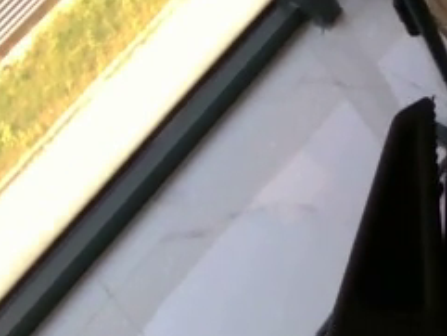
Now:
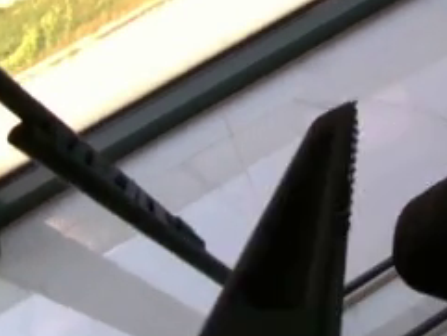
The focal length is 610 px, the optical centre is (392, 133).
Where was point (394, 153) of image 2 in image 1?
[271, 259]
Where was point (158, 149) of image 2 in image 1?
[44, 334]
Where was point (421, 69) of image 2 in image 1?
[274, 166]
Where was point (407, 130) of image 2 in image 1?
[277, 232]
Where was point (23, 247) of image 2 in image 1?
out of view
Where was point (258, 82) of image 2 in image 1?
[124, 231]
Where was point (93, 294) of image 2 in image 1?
out of view
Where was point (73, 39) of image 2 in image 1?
out of view
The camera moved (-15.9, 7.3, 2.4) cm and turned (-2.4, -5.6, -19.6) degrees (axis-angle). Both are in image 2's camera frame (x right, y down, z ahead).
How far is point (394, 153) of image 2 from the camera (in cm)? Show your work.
Match in image 1: (271, 259)
Lens distortion: small
With the camera's turn undone = (271, 259) rotated by (2.4, 5.6, 19.6) degrees = (301, 194)
Disparity in x = 301 - 394 = -93 px
Pixels from centre = 301 - 392 = -91 px
Depth = (focal length * move right - pixels from centre * move ahead) / disparity = (610 * (-15.9) - (-91) * 2.4) / (-93) = (-9699 - (-218.4)) / (-93) = -9480.6 / (-93) = 101.9 cm
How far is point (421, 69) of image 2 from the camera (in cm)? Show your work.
Match in image 1: (274, 166)
Lens distortion: small
With the camera's turn undone = (274, 166) rotated by (2.4, 5.6, 19.6) degrees = (334, 110)
Disparity in x = 334 - 421 = -87 px
Pixels from centre = 334 - 392 = -58 px
Depth = (focal length * move right - pixels from centre * move ahead) / disparity = (610 * (-15.9) - (-58) * 2.4) / (-87) = (-9699 - (-139.2)) / (-87) = -9559.8 / (-87) = 109.9 cm
